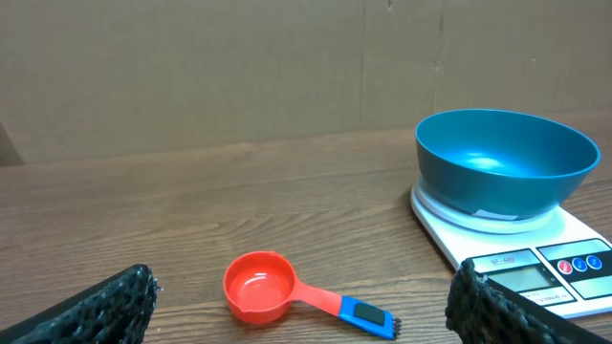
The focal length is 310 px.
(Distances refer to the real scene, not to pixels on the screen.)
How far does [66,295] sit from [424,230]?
38.6 cm

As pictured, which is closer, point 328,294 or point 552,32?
point 328,294

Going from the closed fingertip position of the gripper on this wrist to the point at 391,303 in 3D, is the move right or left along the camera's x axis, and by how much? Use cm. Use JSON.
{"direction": "right", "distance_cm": 7.7}

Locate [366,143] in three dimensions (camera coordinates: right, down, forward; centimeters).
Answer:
(11.1, -5.4, 57.6)

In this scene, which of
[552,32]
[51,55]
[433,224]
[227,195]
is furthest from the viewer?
[552,32]

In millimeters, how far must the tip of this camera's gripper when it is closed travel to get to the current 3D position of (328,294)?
187

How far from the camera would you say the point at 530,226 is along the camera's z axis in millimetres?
301

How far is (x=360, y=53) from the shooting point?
561 mm

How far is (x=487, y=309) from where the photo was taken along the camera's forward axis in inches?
3.03

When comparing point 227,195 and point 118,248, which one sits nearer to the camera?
point 118,248

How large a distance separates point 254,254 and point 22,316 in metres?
0.228

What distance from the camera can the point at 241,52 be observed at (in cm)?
53.9

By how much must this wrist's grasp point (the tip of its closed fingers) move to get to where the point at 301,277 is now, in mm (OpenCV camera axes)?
(-4, 72, 217)

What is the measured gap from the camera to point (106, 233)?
15.50 inches

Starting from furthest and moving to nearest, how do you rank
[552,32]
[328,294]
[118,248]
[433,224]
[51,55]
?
[552,32], [51,55], [118,248], [433,224], [328,294]

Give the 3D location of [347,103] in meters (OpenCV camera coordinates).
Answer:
(0.079, -0.134, 0.601)

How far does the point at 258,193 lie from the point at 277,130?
19.6 cm

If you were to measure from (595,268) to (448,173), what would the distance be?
151mm

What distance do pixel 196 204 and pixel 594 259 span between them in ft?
1.474

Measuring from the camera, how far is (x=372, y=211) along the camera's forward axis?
39.7 cm

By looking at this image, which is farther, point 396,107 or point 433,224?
point 396,107

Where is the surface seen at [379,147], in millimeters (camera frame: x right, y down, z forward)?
(129, -45, 556)

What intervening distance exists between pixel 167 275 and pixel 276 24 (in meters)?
0.422

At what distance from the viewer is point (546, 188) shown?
0.265m

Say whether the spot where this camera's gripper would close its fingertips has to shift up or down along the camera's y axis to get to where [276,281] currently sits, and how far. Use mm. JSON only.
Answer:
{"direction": "down", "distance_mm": 67}

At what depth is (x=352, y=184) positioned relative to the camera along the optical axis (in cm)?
45.7

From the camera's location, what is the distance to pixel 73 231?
1.320 ft
